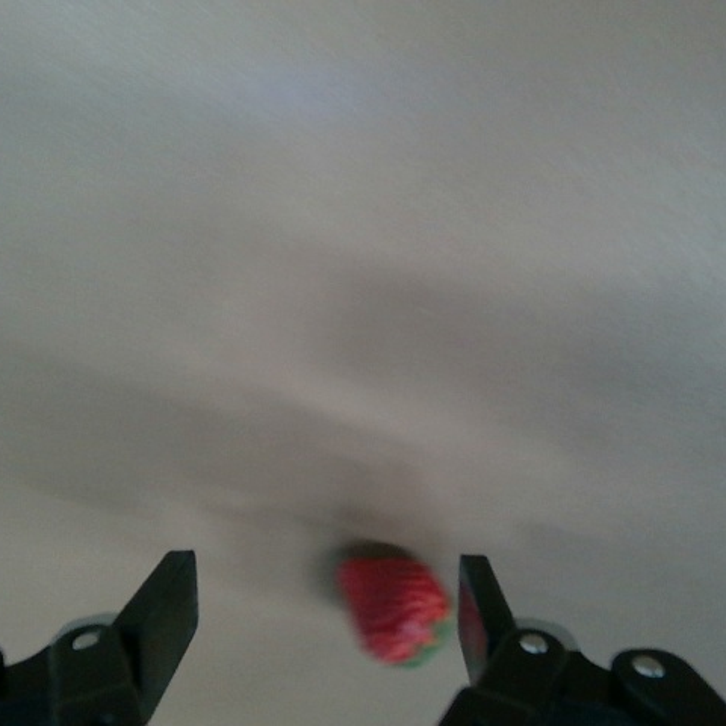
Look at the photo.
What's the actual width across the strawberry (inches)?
1.1 inches
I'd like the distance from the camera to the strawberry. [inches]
7.0 inches
